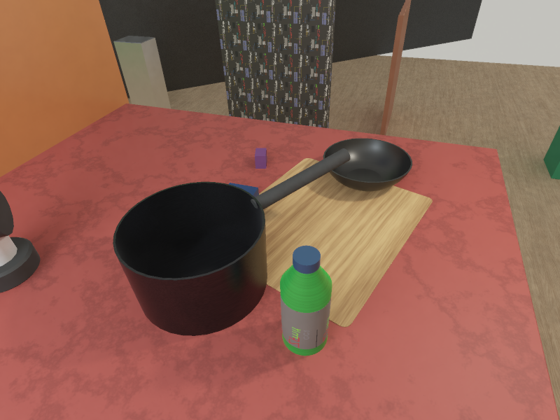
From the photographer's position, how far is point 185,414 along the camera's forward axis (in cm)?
40.8

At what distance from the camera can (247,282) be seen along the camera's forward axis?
18.48 inches

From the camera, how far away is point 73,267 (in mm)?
591

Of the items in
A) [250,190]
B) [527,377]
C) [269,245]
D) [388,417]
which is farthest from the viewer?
[250,190]

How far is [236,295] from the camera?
18.27 inches

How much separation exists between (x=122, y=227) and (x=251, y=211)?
0.597 ft

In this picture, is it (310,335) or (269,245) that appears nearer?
(310,335)

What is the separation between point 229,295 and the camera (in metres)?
0.456

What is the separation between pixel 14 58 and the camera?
799mm

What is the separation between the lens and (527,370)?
43.5 cm

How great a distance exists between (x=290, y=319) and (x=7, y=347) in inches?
14.97

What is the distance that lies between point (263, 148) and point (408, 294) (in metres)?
0.451

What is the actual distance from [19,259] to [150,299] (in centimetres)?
26.7

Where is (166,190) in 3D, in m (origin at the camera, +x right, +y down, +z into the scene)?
(-0.173, -0.030, 0.554)

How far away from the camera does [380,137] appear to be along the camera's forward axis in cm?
91.3

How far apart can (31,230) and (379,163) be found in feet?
2.290

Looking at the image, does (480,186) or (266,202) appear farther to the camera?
(480,186)

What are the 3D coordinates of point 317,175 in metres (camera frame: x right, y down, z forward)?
(0.057, -0.053, 0.556)

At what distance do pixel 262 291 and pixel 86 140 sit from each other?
0.706 metres

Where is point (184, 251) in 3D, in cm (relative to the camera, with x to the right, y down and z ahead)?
(-15.9, 6.9, 60.5)

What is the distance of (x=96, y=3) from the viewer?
3.192 feet

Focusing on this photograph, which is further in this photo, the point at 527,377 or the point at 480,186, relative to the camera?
the point at 480,186

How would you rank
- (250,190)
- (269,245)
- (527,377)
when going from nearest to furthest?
(527,377), (269,245), (250,190)
